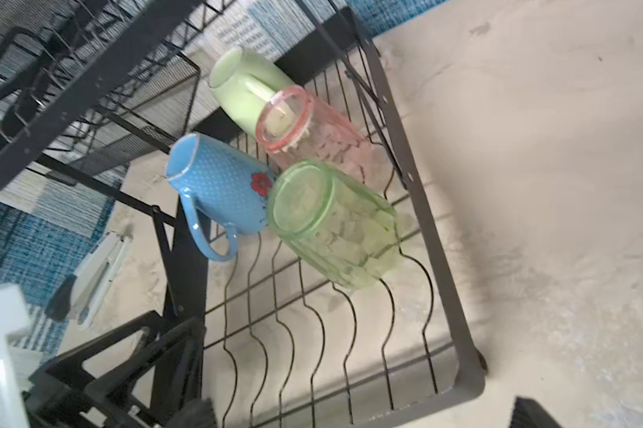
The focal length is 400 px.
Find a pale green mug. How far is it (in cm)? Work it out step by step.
Location: (247, 78)
Opposite edges: (226, 112), (265, 58)
Size in pixels = √((265 − 226)² + (112 − 58)²) = 67 px
Real size ≈ 7.0 cm
Distance = focal length × real size / size in pixels = 400 × 7.0 / 67 = 41.8 cm
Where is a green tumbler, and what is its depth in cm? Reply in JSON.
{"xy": [329, 218], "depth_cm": 28.9}
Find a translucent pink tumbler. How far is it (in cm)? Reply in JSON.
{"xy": [302, 129], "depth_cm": 34.8}
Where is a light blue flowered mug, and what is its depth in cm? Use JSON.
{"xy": [223, 183], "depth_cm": 41.0}
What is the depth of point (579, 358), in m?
0.258
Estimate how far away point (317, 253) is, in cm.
30.8
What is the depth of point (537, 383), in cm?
26.5
